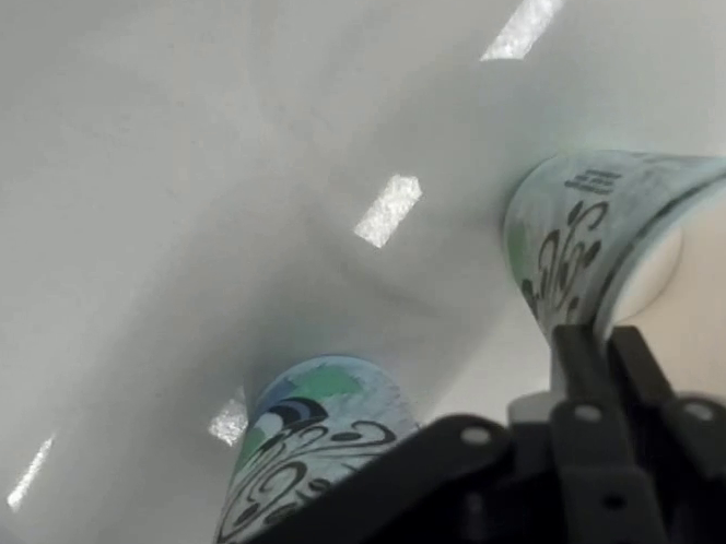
Seen from the camera, the spot at x=601, y=534 lies at a depth of 8.9 cm.
Measured from the camera, the spot at x=282, y=205 is 27.0 cm away.
Of the pair the spot at x=135, y=461 and the spot at x=539, y=232, the one farther out is the spot at x=135, y=461.
The camera sees the spot at x=126, y=35 at a depth of 24.8 cm.
